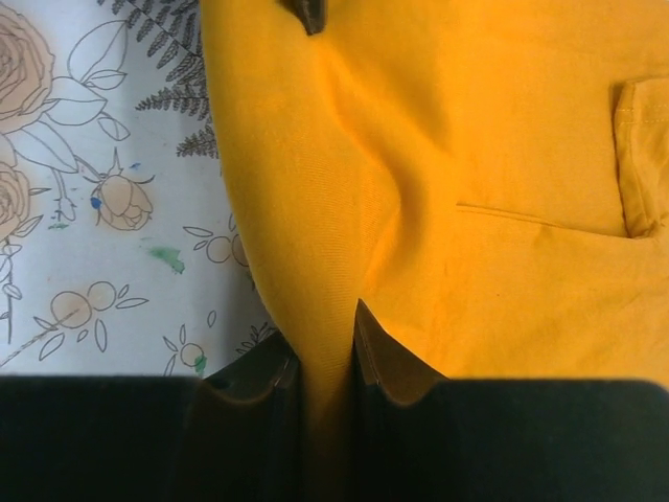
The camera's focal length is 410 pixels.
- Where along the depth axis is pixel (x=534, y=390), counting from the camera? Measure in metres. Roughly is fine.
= 0.03
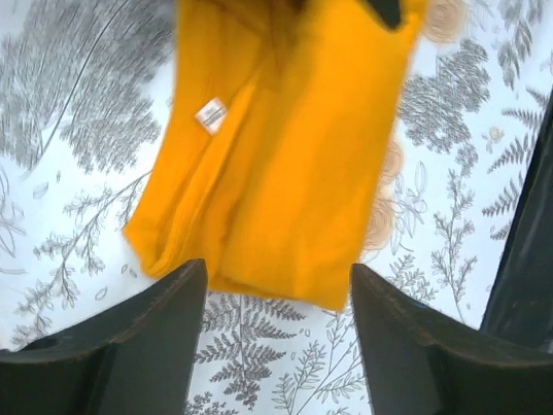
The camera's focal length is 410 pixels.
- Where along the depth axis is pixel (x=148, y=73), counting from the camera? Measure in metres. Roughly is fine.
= 0.22
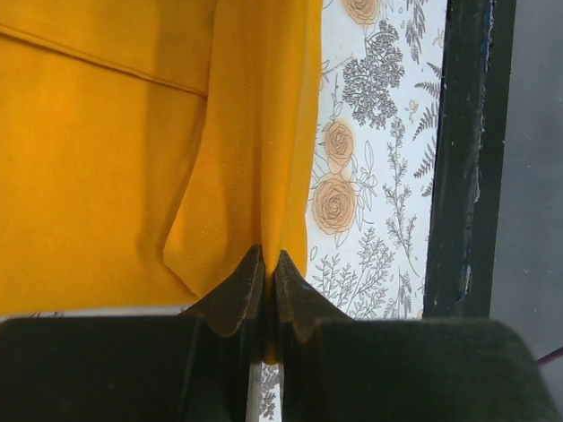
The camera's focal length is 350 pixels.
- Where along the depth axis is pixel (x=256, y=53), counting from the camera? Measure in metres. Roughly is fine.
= 0.14
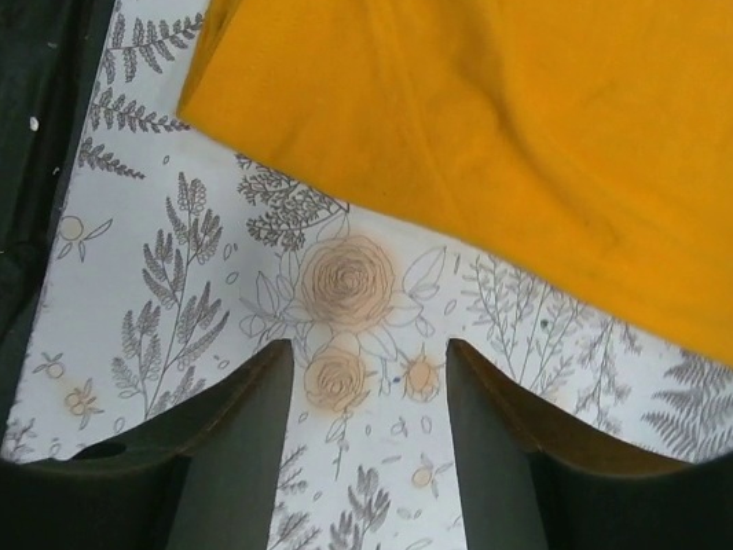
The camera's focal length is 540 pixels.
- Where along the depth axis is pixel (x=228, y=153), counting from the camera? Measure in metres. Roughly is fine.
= 0.20
